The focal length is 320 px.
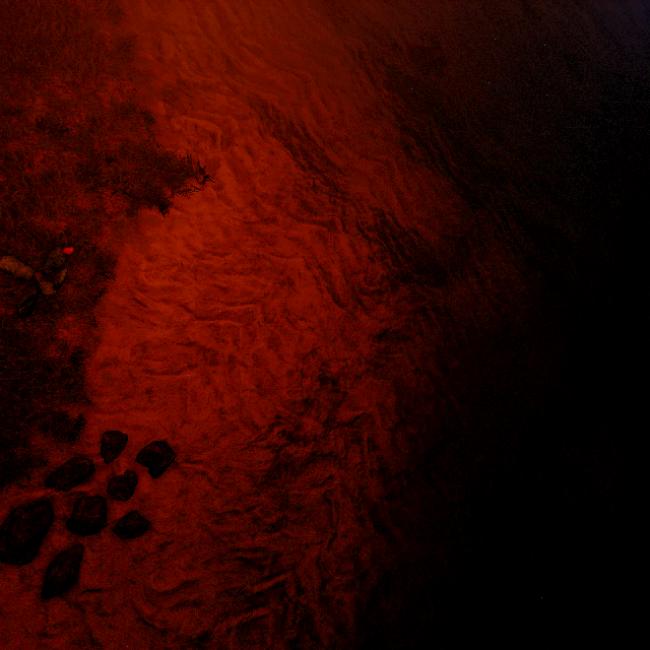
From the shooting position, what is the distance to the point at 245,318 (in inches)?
106

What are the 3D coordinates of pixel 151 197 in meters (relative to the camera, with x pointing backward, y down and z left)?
(-2.59, -1.02, 1.38)

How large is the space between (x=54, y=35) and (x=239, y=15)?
196 centimetres

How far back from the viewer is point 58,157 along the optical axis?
2418mm

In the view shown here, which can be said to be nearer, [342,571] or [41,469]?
[41,469]

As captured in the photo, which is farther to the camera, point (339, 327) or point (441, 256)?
point (441, 256)

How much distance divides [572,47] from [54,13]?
12.2m

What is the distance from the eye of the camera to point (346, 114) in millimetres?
4008

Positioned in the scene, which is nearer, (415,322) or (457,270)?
(415,322)

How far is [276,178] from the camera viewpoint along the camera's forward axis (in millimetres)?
3266

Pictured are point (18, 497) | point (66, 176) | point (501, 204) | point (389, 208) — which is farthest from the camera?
point (501, 204)

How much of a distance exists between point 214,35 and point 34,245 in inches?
117

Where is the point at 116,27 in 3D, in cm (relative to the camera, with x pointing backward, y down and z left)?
(-294, -269, 189)

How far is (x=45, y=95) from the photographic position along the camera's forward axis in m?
2.50

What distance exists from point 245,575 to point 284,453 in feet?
2.60

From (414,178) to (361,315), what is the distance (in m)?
2.23

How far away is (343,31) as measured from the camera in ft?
14.9

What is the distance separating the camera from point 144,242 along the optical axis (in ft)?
8.22

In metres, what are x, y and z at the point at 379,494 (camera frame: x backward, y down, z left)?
(-2.72, 1.42, -0.46)

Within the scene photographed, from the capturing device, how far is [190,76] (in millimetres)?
3166

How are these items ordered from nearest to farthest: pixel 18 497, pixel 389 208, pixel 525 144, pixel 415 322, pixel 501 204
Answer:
1. pixel 18 497
2. pixel 415 322
3. pixel 389 208
4. pixel 501 204
5. pixel 525 144

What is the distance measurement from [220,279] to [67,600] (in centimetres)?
217

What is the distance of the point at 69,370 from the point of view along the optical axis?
81.4 inches
